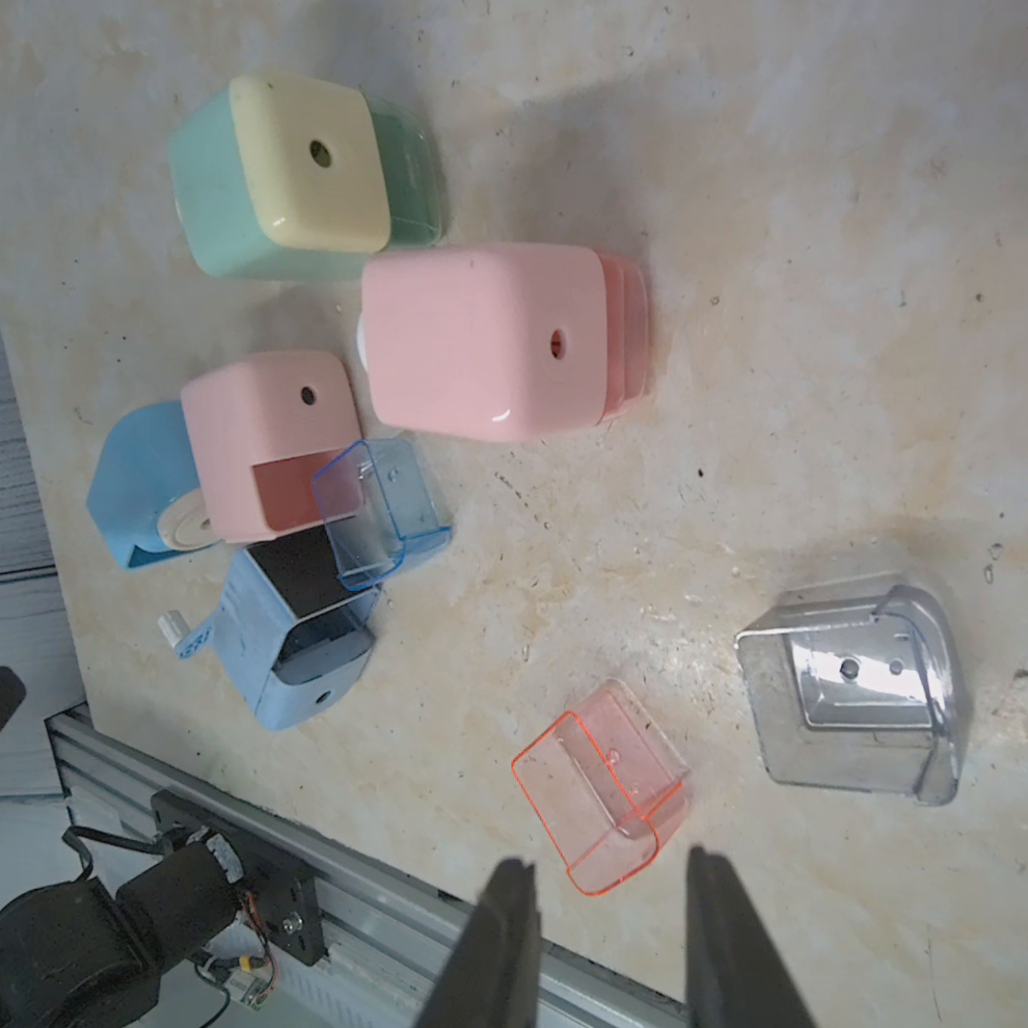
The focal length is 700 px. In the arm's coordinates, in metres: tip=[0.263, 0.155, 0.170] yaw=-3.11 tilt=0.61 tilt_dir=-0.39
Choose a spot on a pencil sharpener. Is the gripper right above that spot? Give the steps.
Pencil sharpener: at (308, 179)
Going straight down, the gripper lands at: (887, 546)
Offset right in the image ≈ -0.182 m
Offset up in the image ≈ 0.109 m
Image right, in the arm's axes = (cos(yaw), sin(yaw)) = (cos(-3.11), sin(-3.11)) = (-1.000, -0.032)
Image up, in the arm's axes = (-sin(yaw), cos(yaw)) = (0.032, -1.000)
Move = offset right × image right + offset up × image up = -0.182 × (-1.000, -0.032) + 0.109 × (0.032, -1.000) = (0.185, -0.103) m
Goal = tip + move = (0.263, 0.155) + (0.185, -0.103) = (0.448, 0.052) m
Distance to move = √(0.185² + (-0.103)²) = 0.212 m
Lined up (within 0.02 m)? 0.212 ≥ 0.02, so no
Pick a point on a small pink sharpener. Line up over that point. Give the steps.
Small pink sharpener: at (273, 421)
Going straight down, the gripper lands at: (887, 546)
Offset right in the image ≈ -0.249 m
Offset up in the image ≈ 0.023 m
Image right, in the arm's axes = (cos(yaw), sin(yaw)) = (cos(-3.11), sin(-3.11)) = (-1.000, -0.032)
Image up, in the arm's axes = (-sin(yaw), cos(yaw)) = (0.032, -1.000)
Move = offset right × image right + offset up × image up = -0.249 × (-1.000, -0.032) + 0.023 × (0.032, -1.000) = (0.250, -0.015) m
Goal = tip + move = (0.263, 0.155) + (0.250, -0.015) = (0.513, 0.140) m
Distance to move = √(0.250² + (-0.015)²) = 0.250 m
Lined up before moving (within 0.02 m)? 0.250 ≥ 0.02, so no
